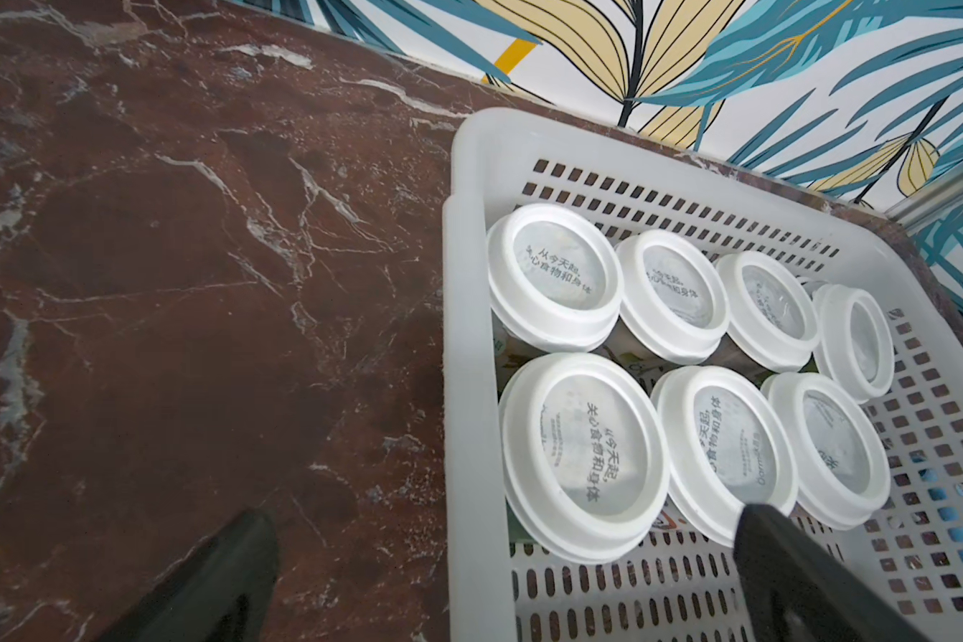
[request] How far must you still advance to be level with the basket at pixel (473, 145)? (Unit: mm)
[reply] around 144 mm
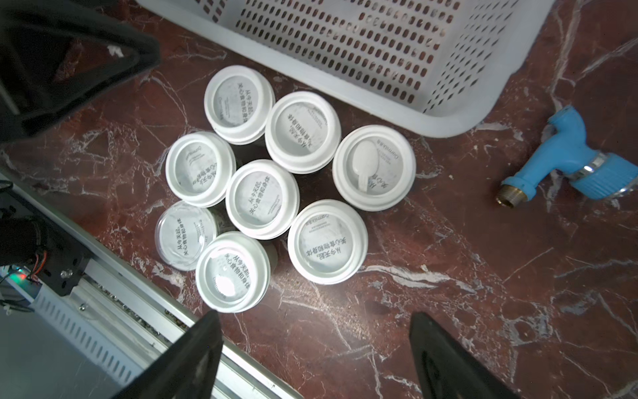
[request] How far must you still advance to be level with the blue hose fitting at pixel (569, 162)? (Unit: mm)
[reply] around 145 mm
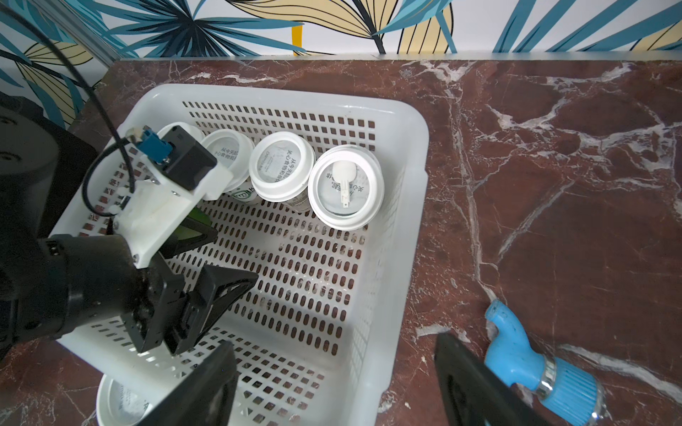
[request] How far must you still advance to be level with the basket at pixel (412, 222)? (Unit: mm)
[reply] around 89 mm
